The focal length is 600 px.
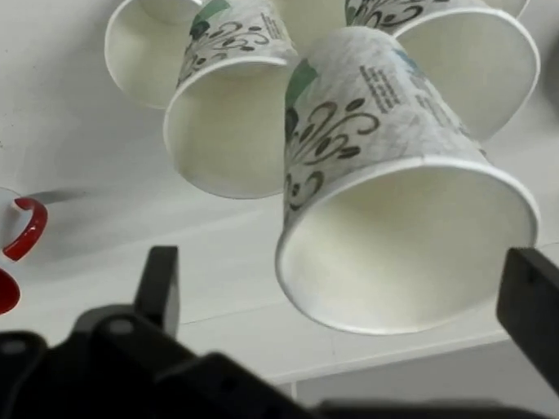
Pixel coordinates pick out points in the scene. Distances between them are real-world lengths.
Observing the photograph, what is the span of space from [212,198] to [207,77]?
31.1 cm

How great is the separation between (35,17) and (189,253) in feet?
1.021

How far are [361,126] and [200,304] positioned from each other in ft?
1.918

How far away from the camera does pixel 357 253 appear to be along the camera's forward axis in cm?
24.2

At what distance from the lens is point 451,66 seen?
30.8cm

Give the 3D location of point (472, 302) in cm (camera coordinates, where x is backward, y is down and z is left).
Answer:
(-23.2, 3.5, -7.2)

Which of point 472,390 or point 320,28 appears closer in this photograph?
point 320,28

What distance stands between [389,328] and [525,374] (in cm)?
50.1

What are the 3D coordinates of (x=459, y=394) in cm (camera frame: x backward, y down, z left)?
(-67.1, 20.2, -19.4)

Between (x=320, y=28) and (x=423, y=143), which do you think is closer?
(x=423, y=143)

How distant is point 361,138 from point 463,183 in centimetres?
4.6

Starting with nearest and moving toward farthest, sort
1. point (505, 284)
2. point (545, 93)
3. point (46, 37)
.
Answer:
point (505, 284)
point (46, 37)
point (545, 93)

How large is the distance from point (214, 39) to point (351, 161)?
0.147 meters

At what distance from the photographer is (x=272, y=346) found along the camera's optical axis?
28.87 inches

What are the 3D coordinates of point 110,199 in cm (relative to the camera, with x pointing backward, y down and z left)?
(-61.7, -1.1, 17.8)

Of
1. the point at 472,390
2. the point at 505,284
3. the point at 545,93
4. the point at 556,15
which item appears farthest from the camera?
the point at 472,390

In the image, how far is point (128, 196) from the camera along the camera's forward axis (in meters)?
0.618

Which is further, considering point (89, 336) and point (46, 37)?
point (46, 37)

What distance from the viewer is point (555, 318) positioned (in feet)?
0.456

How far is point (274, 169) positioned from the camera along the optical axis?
340mm

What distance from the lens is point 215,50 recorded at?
29.4cm

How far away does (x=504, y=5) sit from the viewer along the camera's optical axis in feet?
1.337

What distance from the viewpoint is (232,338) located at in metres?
0.752
